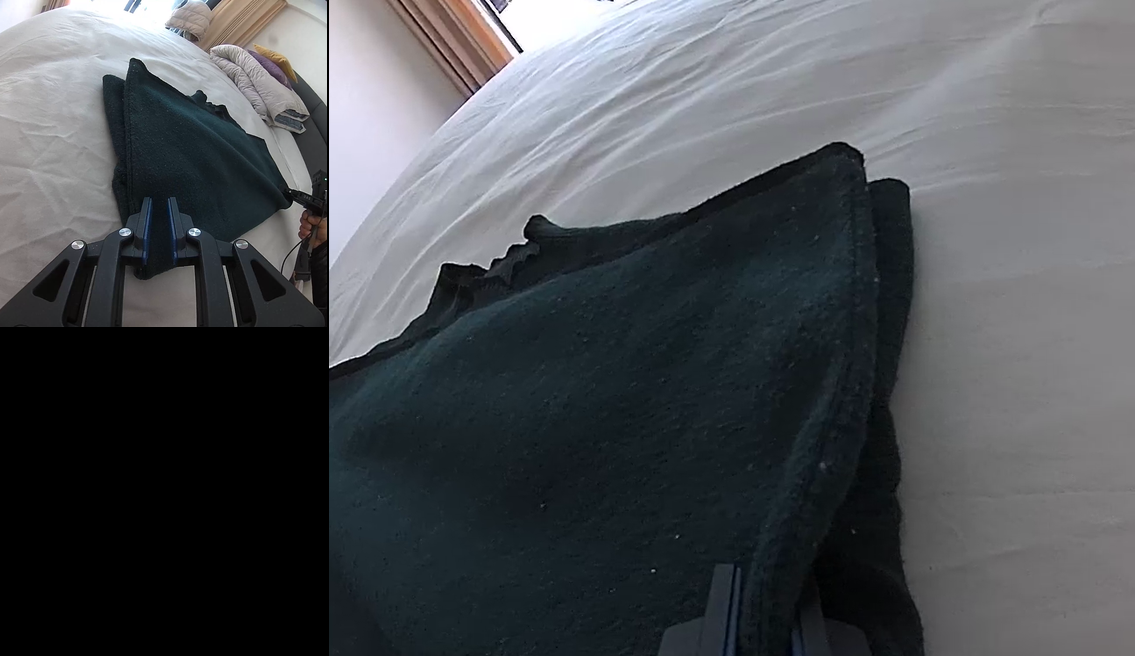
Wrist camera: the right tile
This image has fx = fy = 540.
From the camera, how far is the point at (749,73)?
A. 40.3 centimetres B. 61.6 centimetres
A. 40.3 centimetres
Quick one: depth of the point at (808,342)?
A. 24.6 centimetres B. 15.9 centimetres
B. 15.9 centimetres
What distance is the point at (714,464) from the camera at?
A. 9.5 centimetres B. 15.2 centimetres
B. 15.2 centimetres
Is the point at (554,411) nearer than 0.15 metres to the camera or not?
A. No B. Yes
A. No
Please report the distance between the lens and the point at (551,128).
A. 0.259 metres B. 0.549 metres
B. 0.549 metres
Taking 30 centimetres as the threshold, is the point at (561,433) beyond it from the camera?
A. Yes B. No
B. No
